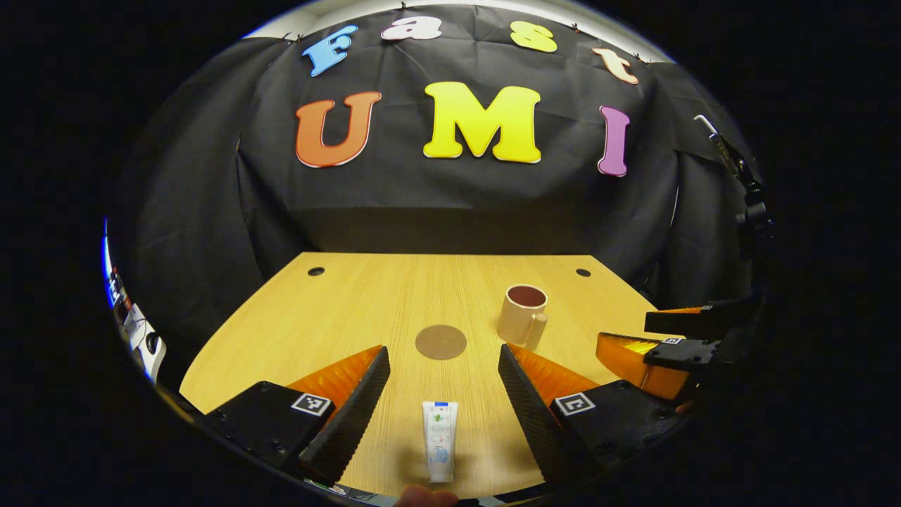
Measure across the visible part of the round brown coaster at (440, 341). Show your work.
Real size ≈ 8.9 cm
Opposite edges: (414, 342), (467, 342)
Apparent size = 467 - 414 = 53 px
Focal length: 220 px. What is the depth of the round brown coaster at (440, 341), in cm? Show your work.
Distance = focal length * real size / apparent size = 220 * 8.9 / 53 = 36.9 cm
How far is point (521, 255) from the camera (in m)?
0.681
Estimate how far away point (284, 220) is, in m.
0.591
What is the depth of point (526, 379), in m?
0.095
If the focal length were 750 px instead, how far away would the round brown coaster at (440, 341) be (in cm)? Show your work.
Distance = focal length * real size / apparent size = 750 * 8.9 / 53 = 125.9 cm
